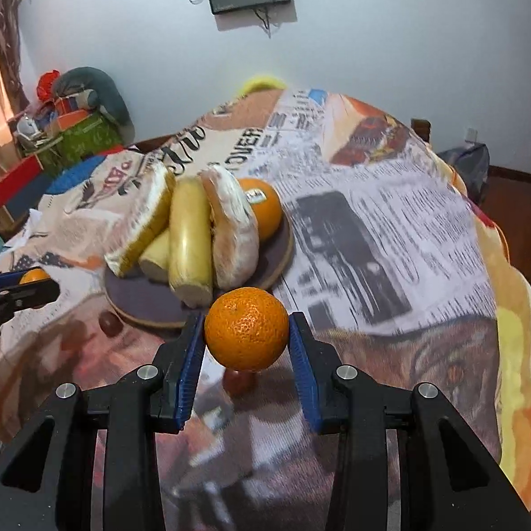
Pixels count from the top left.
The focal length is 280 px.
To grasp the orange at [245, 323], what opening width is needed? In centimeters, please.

3 cm

